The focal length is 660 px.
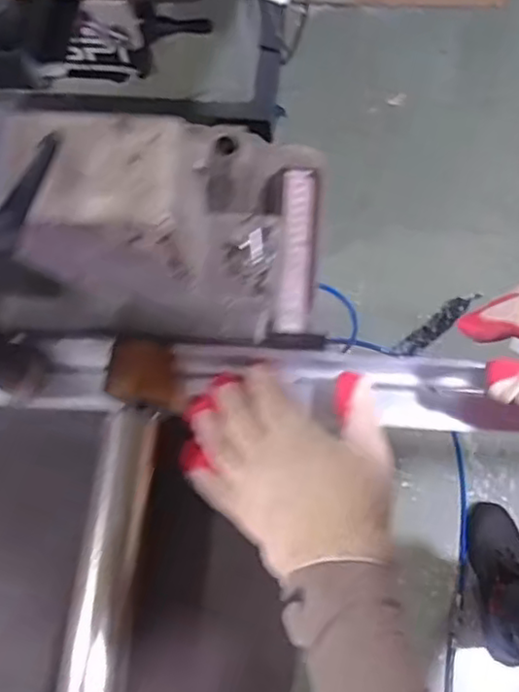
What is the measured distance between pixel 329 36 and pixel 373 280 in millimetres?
665

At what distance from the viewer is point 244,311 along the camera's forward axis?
500mm

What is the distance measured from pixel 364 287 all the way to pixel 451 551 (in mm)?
697

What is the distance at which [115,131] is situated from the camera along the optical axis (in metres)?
0.427

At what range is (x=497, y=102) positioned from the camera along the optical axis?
1803mm

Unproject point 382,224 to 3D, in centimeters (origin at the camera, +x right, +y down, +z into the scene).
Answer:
(31.6, -30.9, 166.2)

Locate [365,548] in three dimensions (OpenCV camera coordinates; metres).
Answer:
(0.063, 0.117, 0.384)

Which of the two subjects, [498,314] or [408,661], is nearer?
[408,661]

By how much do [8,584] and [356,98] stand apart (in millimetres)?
1722

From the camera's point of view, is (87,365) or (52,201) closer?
(52,201)

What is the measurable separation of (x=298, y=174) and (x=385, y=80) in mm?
1476

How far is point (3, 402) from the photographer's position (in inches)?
20.75

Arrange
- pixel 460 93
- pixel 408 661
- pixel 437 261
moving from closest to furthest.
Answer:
1. pixel 408 661
2. pixel 437 261
3. pixel 460 93

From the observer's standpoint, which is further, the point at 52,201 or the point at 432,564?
the point at 432,564

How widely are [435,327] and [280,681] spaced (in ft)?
3.953

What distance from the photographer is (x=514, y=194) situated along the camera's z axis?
182.4cm

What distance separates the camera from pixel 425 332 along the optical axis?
1540mm

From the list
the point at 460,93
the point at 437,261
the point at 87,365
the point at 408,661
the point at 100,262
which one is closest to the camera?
the point at 408,661

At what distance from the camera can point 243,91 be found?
168.8 cm

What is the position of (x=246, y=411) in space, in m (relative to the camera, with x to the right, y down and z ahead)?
(-0.008, 0.046, 0.474)

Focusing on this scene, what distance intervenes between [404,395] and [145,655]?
0.853ft

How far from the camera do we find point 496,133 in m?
1.820

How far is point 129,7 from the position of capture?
0.758m
